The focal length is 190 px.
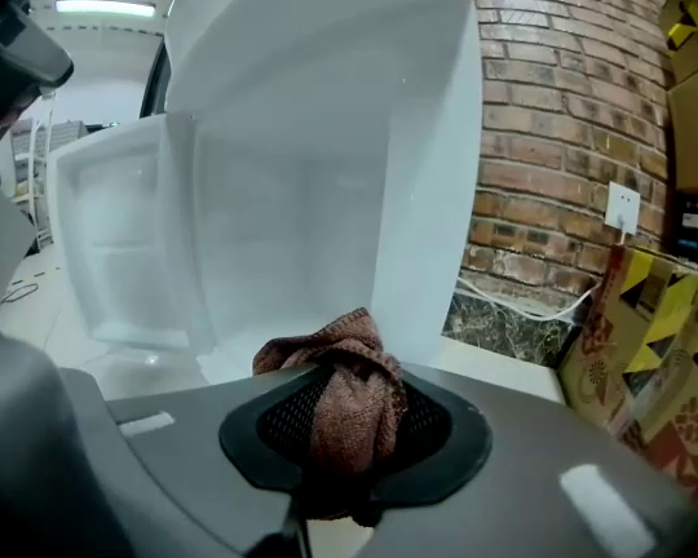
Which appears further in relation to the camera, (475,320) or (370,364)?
(475,320)

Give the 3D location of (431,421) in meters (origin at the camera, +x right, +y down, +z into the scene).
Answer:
(0.032, 0.057, 0.065)

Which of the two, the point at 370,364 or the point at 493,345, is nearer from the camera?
the point at 370,364

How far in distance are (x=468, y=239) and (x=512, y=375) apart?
11.98 inches

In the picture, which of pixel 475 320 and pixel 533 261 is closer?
pixel 533 261

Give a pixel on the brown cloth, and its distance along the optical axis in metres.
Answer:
(344, 385), 0.090 metres

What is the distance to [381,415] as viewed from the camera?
0.08m

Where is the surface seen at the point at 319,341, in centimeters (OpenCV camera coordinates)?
(-1.5, 3.3, 10.0)

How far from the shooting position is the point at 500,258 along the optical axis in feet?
1.12

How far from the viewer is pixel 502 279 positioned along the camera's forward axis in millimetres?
349

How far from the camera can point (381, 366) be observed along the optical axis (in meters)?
0.09

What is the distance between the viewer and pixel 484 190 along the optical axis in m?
0.32

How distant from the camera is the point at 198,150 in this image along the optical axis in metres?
0.17

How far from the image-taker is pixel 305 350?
0.10 metres

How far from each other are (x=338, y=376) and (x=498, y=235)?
0.41 m

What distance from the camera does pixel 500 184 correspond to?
29.8 centimetres

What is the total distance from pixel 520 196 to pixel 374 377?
430 millimetres

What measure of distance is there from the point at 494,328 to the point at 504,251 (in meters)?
0.17

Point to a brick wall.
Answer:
[548, 107]
